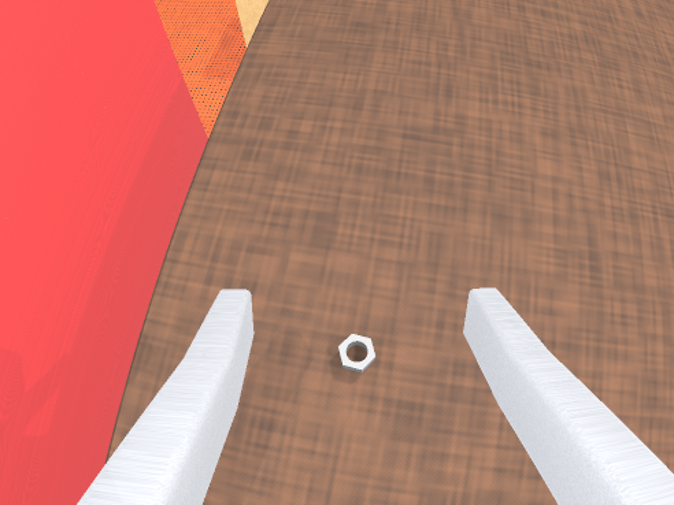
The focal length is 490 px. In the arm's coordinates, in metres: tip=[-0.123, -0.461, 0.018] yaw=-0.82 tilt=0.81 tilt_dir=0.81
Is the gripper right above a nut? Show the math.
Nut: pixel (362, 342)
Going straight down, the gripper lands at: (358, 373)
Offset right in the image ≈ 0.002 m
Offset up in the image ≈ 0.011 m
Image right, in the arm's axes = (cos(yaw), sin(yaw)) = (cos(-0.82), sin(-0.82)) = (0.682, -0.731)
Image up, in the arm's axes = (-sin(yaw), cos(yaw)) = (0.731, 0.682)
Move = offset right × image right + offset up × image up = 0.002 × (0.682, -0.731) + 0.011 × (0.731, 0.682) = (0.009, 0.006) m
New position = tip + move = (-0.123, -0.461) + (0.009, 0.006) = (-0.114, -0.455) m
Distance to move = √(0.009² + 0.006²) = 0.011 m
Lined up (within 0.02 m)? 0.011 < 0.02, so yes
